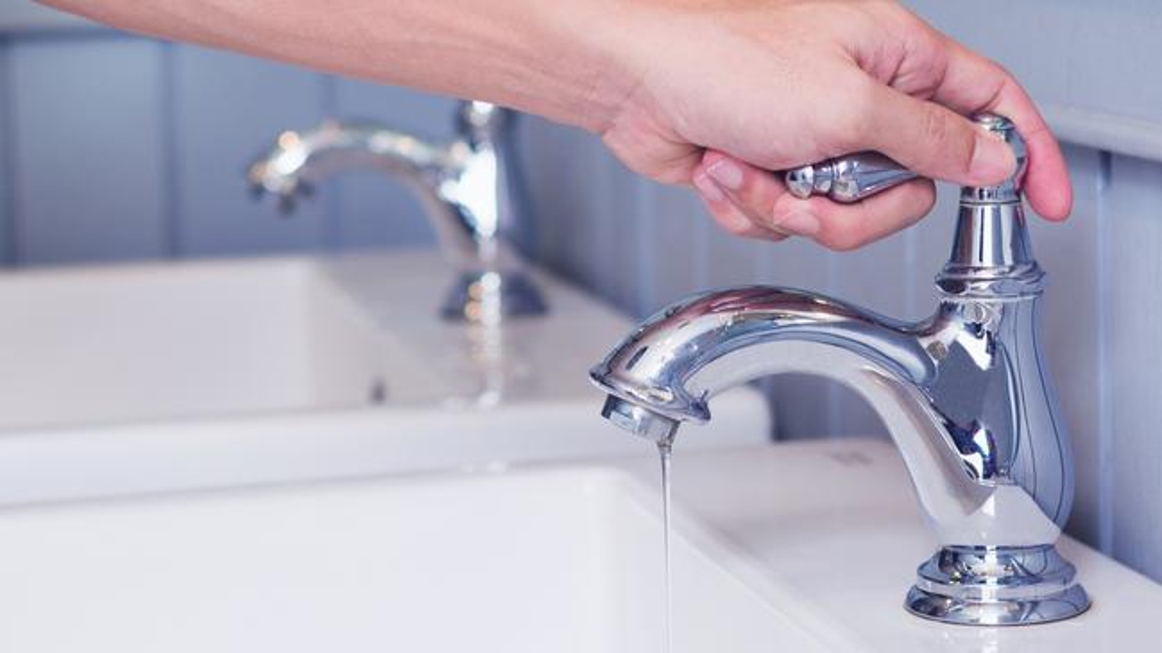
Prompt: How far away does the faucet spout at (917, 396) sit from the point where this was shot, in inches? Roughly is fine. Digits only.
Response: 39

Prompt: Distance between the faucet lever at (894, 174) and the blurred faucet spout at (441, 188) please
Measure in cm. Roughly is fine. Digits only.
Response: 58

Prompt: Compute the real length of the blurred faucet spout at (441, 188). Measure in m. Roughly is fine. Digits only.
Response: 0.15

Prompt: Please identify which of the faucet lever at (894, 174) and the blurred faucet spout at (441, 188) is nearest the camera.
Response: faucet lever

